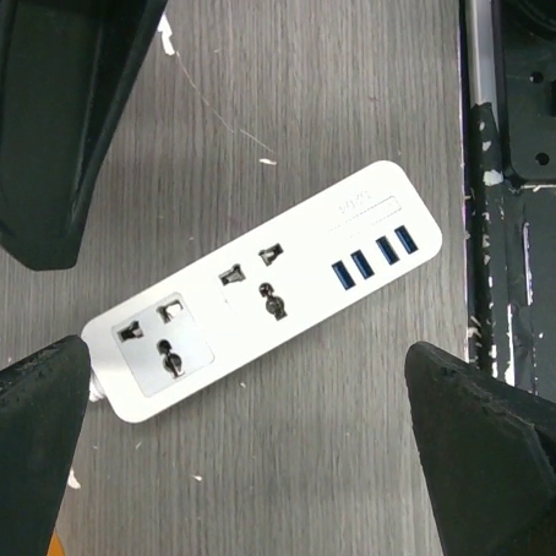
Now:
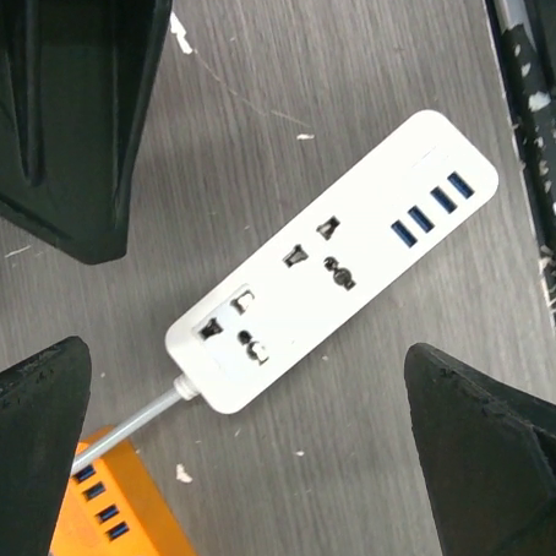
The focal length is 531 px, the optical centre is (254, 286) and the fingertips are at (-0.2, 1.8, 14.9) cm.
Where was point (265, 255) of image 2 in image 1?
[202, 268]
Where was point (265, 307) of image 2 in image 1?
[191, 320]
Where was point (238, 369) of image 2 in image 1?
[151, 378]
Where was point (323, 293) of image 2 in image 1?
[253, 318]
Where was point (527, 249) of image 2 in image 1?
[457, 315]
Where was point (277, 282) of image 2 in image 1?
[209, 297]
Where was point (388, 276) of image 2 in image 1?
[321, 313]
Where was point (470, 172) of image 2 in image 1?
[418, 229]
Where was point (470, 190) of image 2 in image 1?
[414, 246]
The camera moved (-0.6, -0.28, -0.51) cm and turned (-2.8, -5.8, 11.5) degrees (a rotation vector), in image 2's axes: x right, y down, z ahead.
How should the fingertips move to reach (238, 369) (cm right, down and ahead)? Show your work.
In image 1: (151, 378)
Lens distortion: small, but the point shifts too little to triangulate reliably
Estimated depth ≈ 23.0 cm
Right of the camera = (x - centre x) · depth / focal length = (238 - 254) · 23.0 / 531 = -0.7 cm
Down from the camera = (y - centre y) · depth / focal length = (369 - 286) · 23.0 / 531 = 3.6 cm
From the fingertips = (right, down, depth) - fingertips = (-0.7, 3.6, 23.0) - (-0.2, 1.8, 14.9) = (-0.5, 1.8, 8.1) cm
Would closing now pinch that exact spot? no
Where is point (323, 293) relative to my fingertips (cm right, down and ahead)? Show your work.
In image 1: (253, 318)
Lens distortion: small
Corrected for the turn = (253, 318) rotated by (2.8, 5.8, -11.5) degrees = (310, 286)
Disparity in x = 310 - 323 = -13 px
Pixels from centre = 310 - 254 = 56 px
Depth = (focal length · move right - pixels from centre · move ahead) / disparity = (531 · (-0.6) - 56 · (-0.51)) / (-13) = (-318.6 - (-28.56)) / (-13) = -290.04 / (-13) = 22.3 cm
Right of the camera = (x - centre x) · depth / focal length = (323 - 254) · 22.3 / 531 = 2.9 cm
Down from the camera = (y - centre y) · depth / focal length = (293 - 286) · 22.3 / 531 = 0.3 cm
From the fingertips = (right, down, depth) - fingertips = (2.9, 0.3, 22.3) - (-0.2, 1.8, 14.9) = (3.1, -1.5, 7.4) cm
Would closing now pinch that exact spot? no
